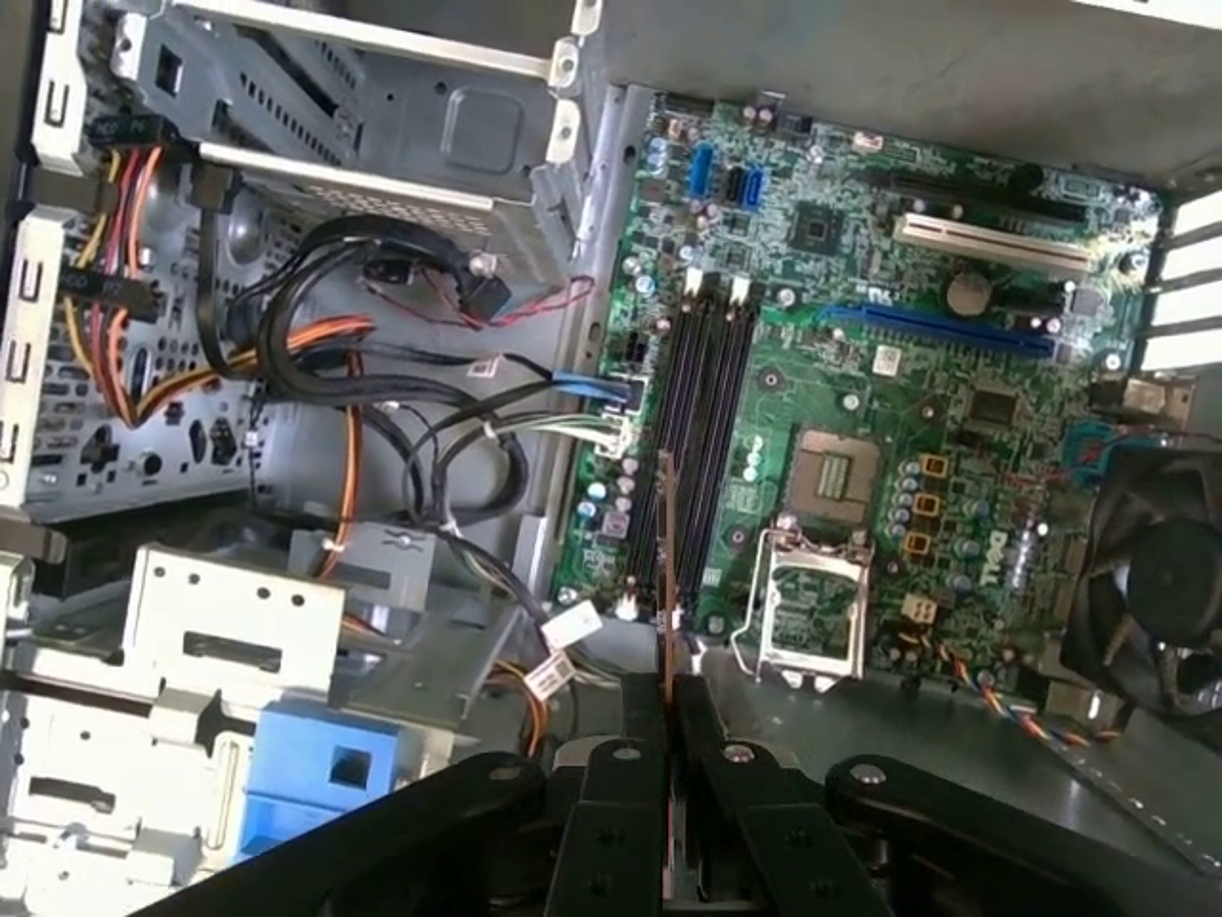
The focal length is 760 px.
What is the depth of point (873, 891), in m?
0.076
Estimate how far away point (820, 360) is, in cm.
35.1
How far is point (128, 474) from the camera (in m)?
0.263
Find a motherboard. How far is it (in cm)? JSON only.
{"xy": [867, 325], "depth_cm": 35.0}
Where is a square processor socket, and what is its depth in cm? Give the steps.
Location: (833, 476)
Edges: (793, 469), (874, 486)
Span in pixels = √((874 − 793)² + (486 − 469)²) = 83 px
True span ≈ 3.9 cm
Distance from the camera = focal length × true span ÷ span in pixels = 760 × 3.9 ÷ 83 = 35.7 cm
